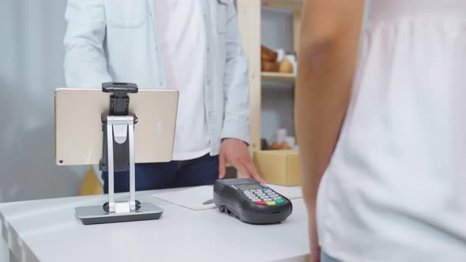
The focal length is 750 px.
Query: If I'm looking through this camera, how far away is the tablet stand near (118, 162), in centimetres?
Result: 145.9 cm
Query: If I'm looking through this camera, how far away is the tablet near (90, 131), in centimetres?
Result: 145.9 cm
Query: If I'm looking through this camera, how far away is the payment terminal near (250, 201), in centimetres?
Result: 135.5 cm
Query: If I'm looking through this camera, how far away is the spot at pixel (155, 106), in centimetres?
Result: 149.2 cm
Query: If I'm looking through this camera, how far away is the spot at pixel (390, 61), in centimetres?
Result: 97.8 cm
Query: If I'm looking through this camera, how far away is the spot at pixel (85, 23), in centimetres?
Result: 176.4 cm
